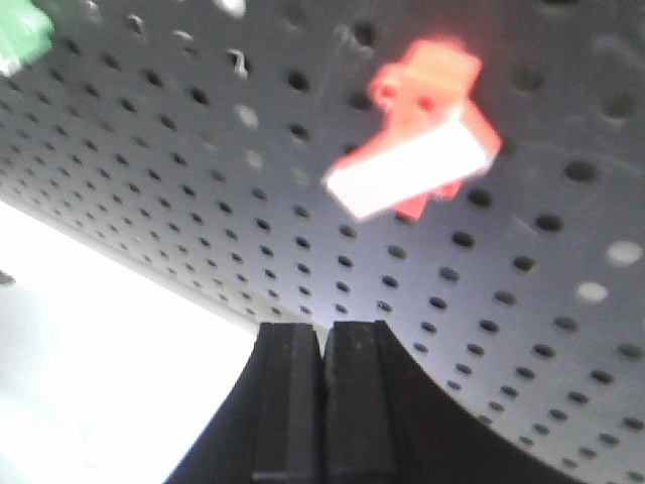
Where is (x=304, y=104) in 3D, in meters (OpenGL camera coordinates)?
(-0.005, 0.035, -0.144)

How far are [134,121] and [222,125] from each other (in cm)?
4.5

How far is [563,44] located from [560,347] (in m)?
0.10

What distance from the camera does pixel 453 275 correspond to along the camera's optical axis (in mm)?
169

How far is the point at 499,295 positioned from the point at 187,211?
13.8 centimetres

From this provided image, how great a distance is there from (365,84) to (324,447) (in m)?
0.09

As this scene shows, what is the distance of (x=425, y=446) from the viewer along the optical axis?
2.68 inches

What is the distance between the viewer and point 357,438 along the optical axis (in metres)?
0.07

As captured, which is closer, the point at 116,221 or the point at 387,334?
the point at 387,334

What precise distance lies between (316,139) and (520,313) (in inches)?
3.41

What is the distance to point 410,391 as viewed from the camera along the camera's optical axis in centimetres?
8.2

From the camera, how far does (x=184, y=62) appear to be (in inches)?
6.08

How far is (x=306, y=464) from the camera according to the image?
0.230ft

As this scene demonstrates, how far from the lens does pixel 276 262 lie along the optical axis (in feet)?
0.72

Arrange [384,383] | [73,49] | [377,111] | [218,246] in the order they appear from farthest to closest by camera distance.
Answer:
[218,246], [73,49], [377,111], [384,383]

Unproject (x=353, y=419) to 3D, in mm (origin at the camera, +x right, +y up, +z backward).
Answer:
(5, -30, -77)

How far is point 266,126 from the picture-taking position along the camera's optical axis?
0.16 meters

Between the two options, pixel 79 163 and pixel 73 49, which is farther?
pixel 79 163

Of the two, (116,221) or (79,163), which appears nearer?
(79,163)

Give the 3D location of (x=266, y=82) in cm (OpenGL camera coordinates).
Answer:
(-1.6, 4.2, -14.5)

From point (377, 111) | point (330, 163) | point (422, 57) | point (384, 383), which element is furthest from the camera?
point (330, 163)

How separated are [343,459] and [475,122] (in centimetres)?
7.6

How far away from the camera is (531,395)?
0.631 ft
